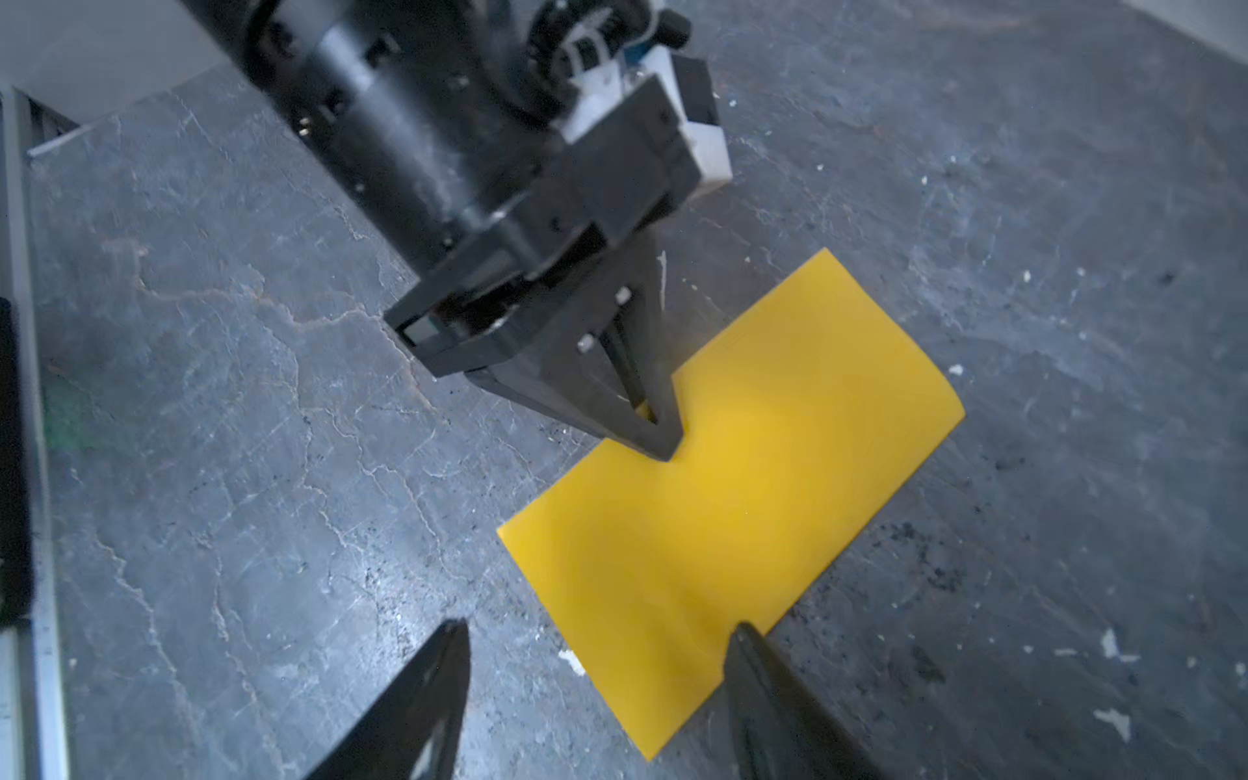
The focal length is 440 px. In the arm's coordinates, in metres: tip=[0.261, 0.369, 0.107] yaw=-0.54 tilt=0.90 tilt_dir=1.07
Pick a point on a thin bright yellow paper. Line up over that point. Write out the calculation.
Thin bright yellow paper: at (656, 554)
Spot straight below the gripper: (601, 625)
Offset right in the picture ~ 0.022 m
Offset up in the picture ~ 0.025 m
Picture right, in the arm's axes = (cos(yaw), sin(yaw)) = (cos(-0.54), sin(-0.54)) = (0.858, -0.514)
Picture up, in the arm's axes = (-sin(yaw), cos(yaw)) = (0.514, 0.858)
Move = offset right * picture right + offset up * picture up = 0.022 * (0.858, -0.514) + 0.025 * (0.514, 0.858) = (0.032, 0.010) m
Goal = tip + move = (0.261, 0.369) + (0.032, 0.010) = (0.293, 0.379) m
Distance to move = sqrt(0.032**2 + 0.010**2) = 0.034 m
Lined up before moving (within 0.02 m)? 0.034 >= 0.02, so no
